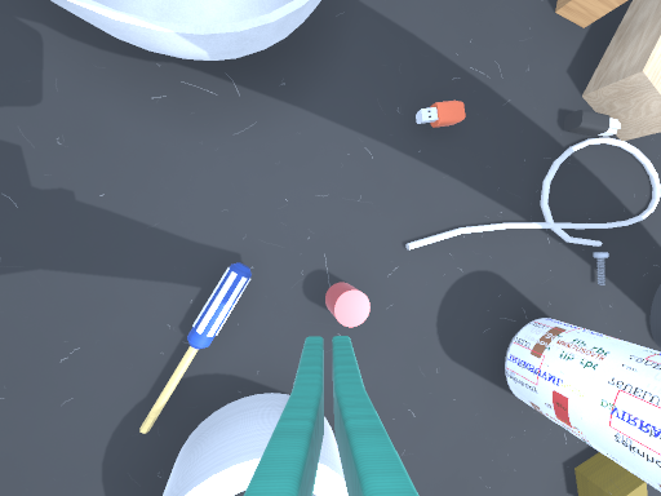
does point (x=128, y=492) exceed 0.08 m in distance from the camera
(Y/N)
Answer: Y
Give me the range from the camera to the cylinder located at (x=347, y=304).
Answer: About 0.150 m
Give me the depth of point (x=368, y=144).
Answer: About 0.171 m
